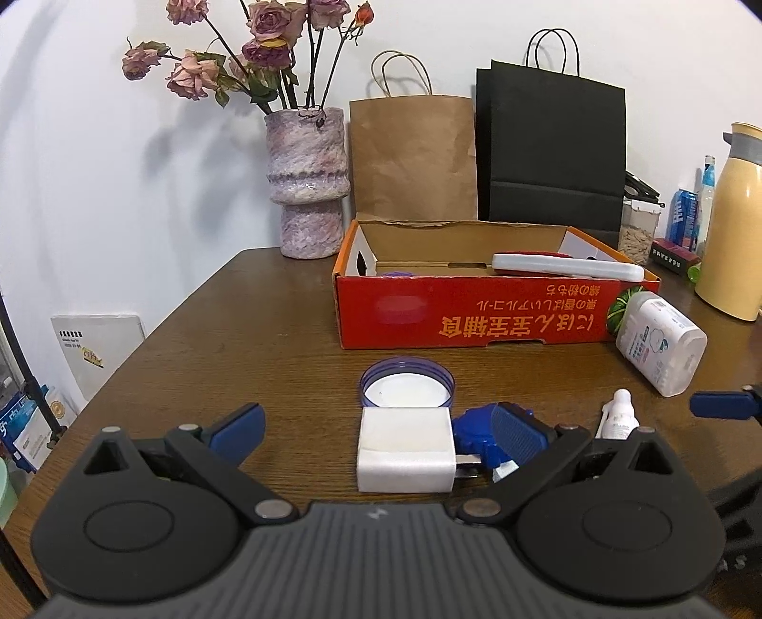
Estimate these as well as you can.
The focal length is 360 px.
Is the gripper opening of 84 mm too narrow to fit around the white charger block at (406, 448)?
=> no
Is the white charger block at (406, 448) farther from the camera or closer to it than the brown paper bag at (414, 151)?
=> closer
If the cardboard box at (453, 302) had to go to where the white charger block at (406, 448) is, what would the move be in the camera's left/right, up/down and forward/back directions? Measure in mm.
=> left by 47 mm, down by 80 mm, back by 113 mm
